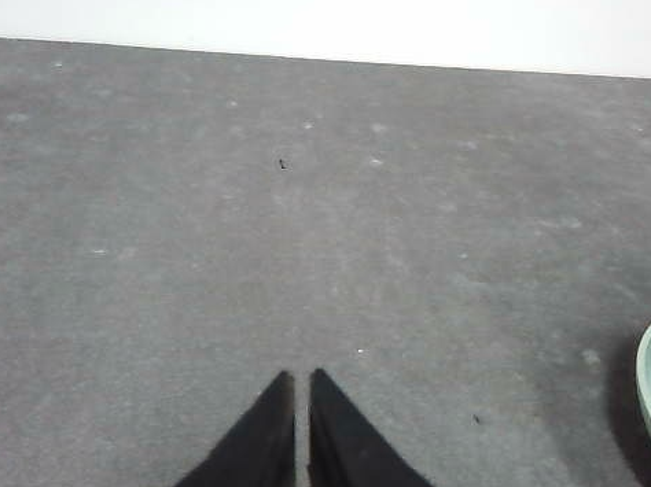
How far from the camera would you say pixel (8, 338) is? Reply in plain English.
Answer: About 28.9 centimetres from the camera.
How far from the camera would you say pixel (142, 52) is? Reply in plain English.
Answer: About 66.4 centimetres from the camera.
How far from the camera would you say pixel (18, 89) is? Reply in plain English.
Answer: About 54.3 centimetres from the camera.
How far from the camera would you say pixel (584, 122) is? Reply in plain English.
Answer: About 62.4 centimetres from the camera.
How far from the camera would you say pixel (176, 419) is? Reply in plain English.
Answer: About 26.1 centimetres from the camera.
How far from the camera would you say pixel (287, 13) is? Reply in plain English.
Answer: About 67.8 centimetres from the camera.
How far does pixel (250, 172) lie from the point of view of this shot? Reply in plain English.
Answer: It's 45.9 centimetres away.
